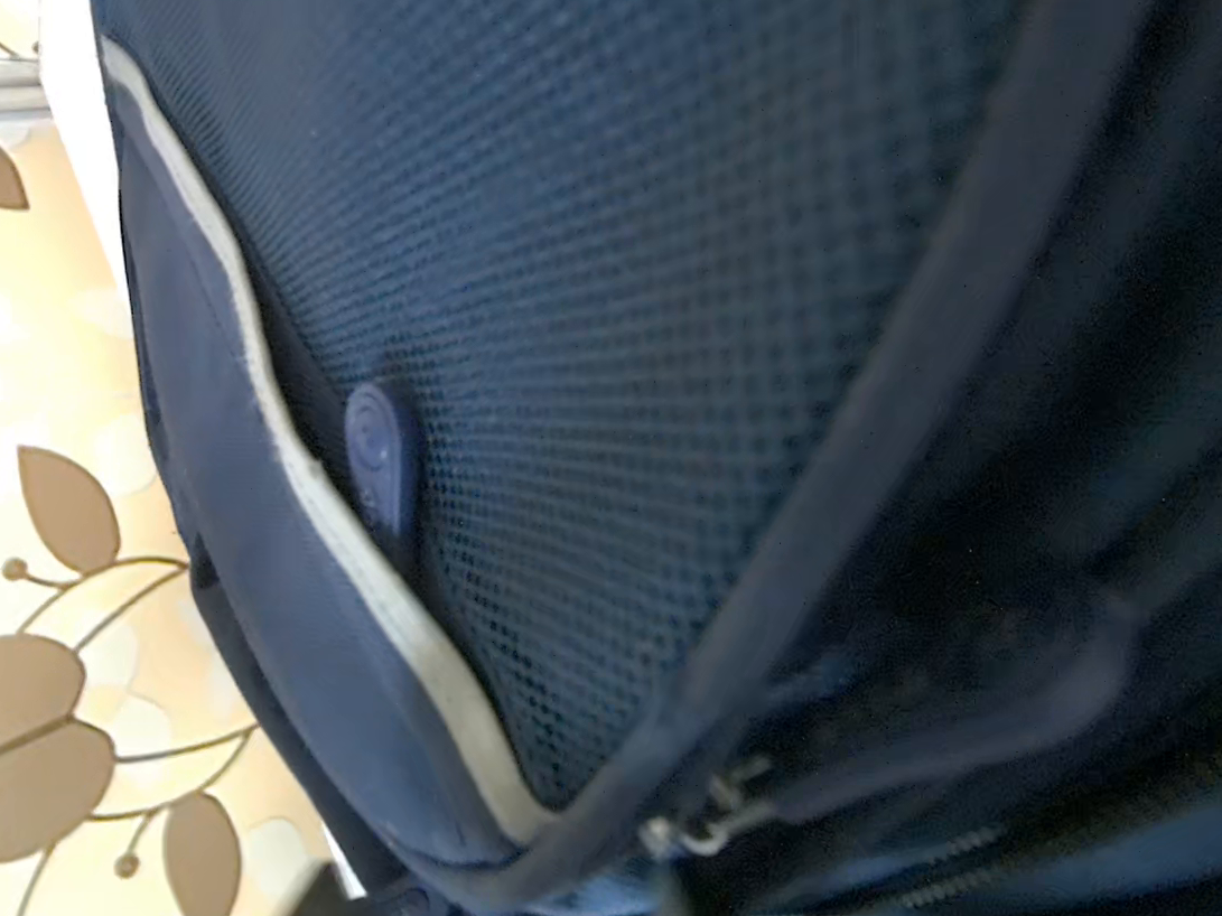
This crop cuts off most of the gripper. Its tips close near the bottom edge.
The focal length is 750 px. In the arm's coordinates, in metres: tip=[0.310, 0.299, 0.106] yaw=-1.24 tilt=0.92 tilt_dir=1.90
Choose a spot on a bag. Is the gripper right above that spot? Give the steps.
Bag: pixel (812, 128)
Spot straight below the gripper: (533, 872)
Error right in the picture ≈ 0.018 m
Error up in the picture ≈ 0.085 m
Picture right, in the arm's axes = (cos(yaw), sin(yaw)) = (cos(-1.24), sin(-1.24)) = (0.325, -0.946)
Picture up, in the arm's axes = (-sin(yaw), cos(yaw)) = (0.946, 0.325)
Move = error right × picture right + error up × picture up = 0.018 × (0.325, -0.946) + 0.085 × (0.946, 0.325) = (0.086, 0.011) m
Goal = tip + move = (0.310, 0.299) + (0.086, 0.011) = (0.396, 0.310) m
Length of the move = √(0.086² + 0.011²) = 0.087 m
Lined up (within 0.02 m)? 0.087 ≥ 0.02, so no
